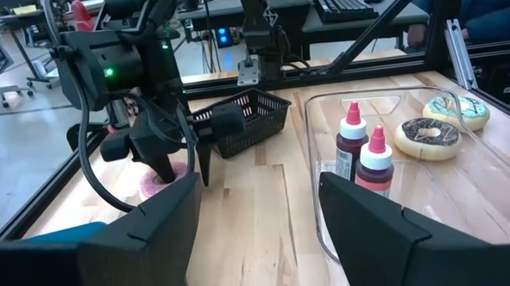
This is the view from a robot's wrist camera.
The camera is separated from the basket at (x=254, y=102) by 54.8 cm.
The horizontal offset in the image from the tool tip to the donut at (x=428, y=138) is 25.1 cm to the right.
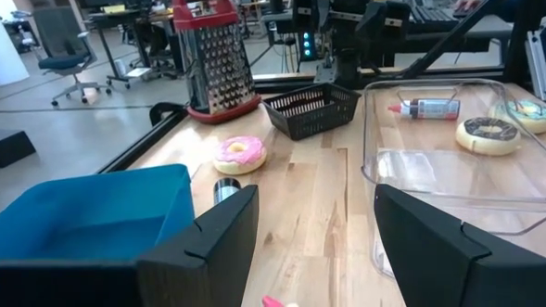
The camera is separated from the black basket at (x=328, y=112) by 52.2 cm.
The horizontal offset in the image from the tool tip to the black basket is 5.4 cm to the right.
